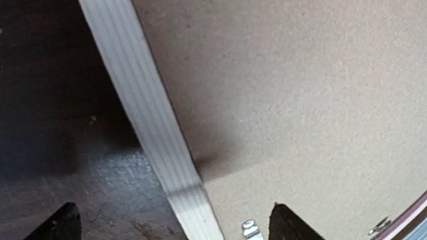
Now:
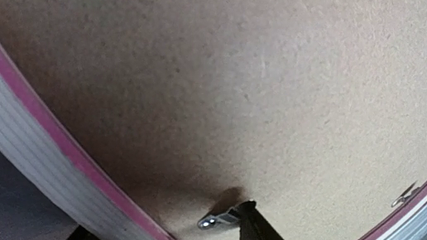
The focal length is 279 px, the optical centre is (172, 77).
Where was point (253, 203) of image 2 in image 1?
on the gripper
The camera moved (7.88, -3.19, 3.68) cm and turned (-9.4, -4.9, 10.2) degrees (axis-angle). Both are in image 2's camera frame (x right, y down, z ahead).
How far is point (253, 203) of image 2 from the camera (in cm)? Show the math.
In image 1: it moves with the camera, so can't triangulate
Estimated depth ≈ 9.0 cm
